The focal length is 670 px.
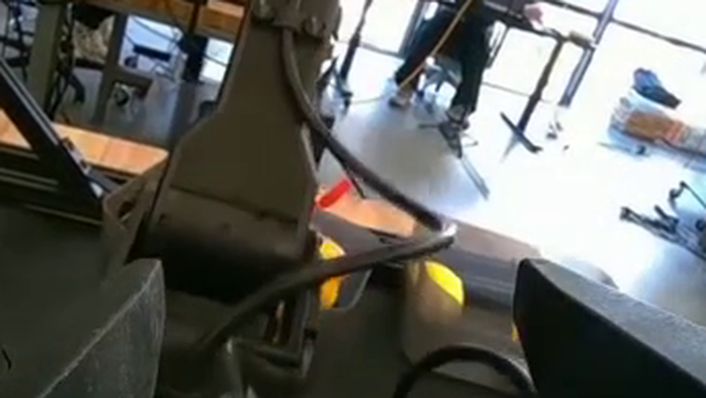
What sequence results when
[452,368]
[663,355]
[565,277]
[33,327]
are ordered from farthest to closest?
[452,368], [33,327], [565,277], [663,355]

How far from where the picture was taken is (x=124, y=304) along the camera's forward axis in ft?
0.277

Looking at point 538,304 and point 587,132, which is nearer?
point 538,304

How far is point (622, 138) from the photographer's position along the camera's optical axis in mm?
5008

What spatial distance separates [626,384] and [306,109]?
0.699 feet

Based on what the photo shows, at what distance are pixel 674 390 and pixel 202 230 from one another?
20.9 centimetres

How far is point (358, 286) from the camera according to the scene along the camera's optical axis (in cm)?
51.6

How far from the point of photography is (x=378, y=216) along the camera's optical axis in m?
0.803

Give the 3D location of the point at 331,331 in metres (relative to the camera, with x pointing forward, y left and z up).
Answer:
(0.564, 0.019, -0.111)

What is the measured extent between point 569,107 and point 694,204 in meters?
1.167

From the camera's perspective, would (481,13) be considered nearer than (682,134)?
Yes

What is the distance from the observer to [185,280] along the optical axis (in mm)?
265

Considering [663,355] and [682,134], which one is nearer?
[663,355]

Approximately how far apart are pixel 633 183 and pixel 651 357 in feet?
15.345

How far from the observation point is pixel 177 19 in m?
1.533

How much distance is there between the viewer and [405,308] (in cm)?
59.5

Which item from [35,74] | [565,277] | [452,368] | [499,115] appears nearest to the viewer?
[565,277]

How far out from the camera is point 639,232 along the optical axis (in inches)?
144.15

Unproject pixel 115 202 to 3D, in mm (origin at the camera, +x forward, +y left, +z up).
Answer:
(502, 183, -2)

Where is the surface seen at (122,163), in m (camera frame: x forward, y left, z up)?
(0.685, 0.244, 0.038)

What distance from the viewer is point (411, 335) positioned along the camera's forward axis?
56.7 cm

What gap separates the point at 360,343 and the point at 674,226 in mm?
3622

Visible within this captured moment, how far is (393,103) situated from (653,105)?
196.7cm
